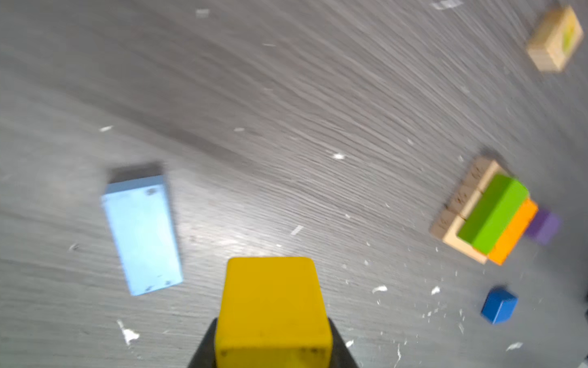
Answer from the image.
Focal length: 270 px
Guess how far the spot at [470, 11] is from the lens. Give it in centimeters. Estimated at 19.9 cm.
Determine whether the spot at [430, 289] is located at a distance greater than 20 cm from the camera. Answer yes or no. Yes
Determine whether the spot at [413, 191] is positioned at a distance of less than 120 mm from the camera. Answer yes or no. No
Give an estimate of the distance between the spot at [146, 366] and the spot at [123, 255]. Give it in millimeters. About 96 mm.
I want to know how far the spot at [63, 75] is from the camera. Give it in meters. About 0.115 m from the camera.
